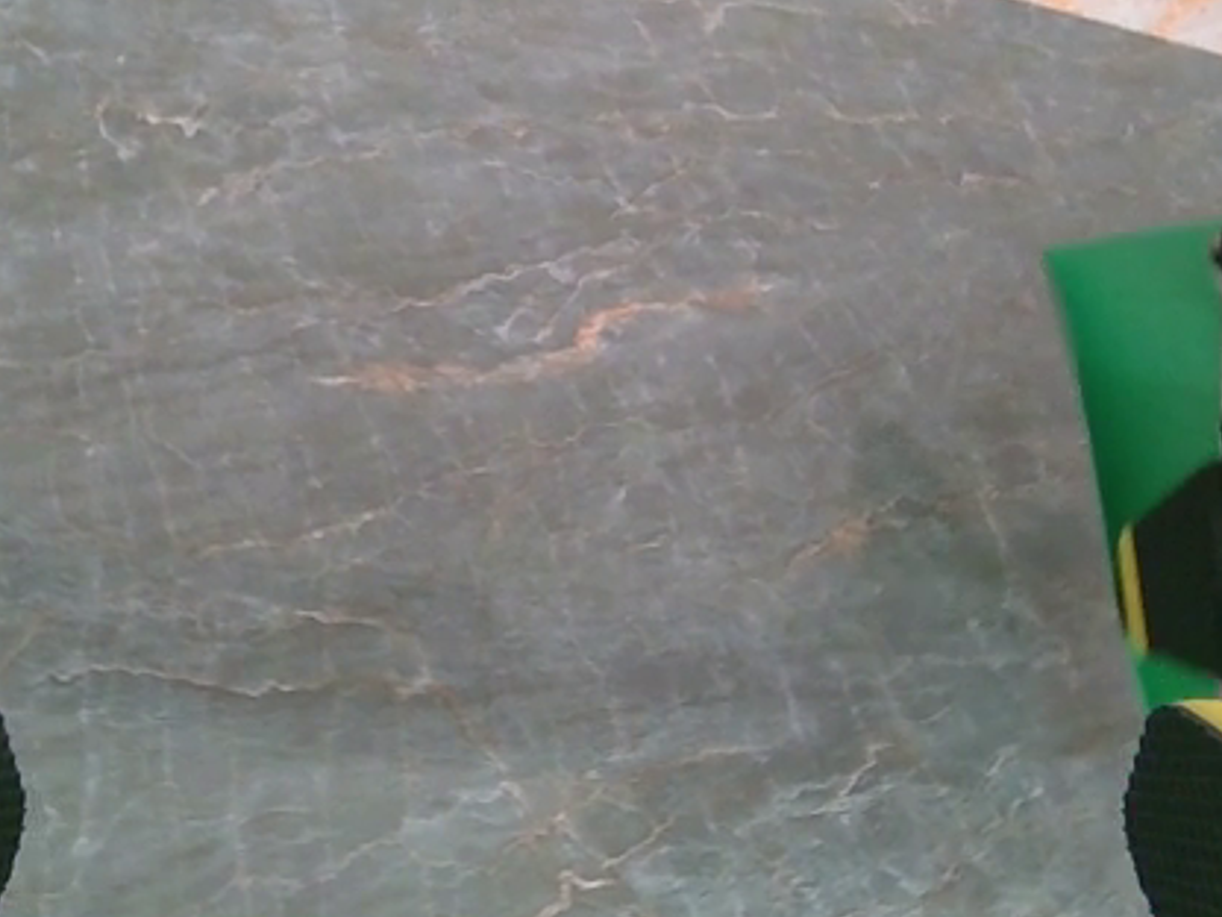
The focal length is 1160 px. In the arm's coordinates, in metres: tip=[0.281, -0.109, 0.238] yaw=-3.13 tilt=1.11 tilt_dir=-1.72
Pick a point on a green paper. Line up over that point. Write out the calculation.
Green paper: pixel (1138, 298)
Where the gripper would land: below the picture
Offset right in the picture ≈ 0.211 m
Offset up in the picture ≈ 0.184 m
Picture right, in the arm's axes = (cos(yaw), sin(yaw)) = (cos(-3.13), sin(-3.13)) = (-1.000, -0.012)
Picture up, in the arm's axes = (-sin(yaw), cos(yaw)) = (0.012, -1.000)
Move = offset right × picture right + offset up × picture up = 0.211 × (-1.000, -0.012) + 0.184 × (0.012, -1.000) = (-0.209, -0.187) m
Target = tip + move = (0.281, -0.109) + (-0.209, -0.187) = (0.072, -0.296) m
Distance to move = √((-0.209)² + (-0.187)²) = 0.280 m
Lined up already (within 0.02 m)? 0.280 ≥ 0.02, so no
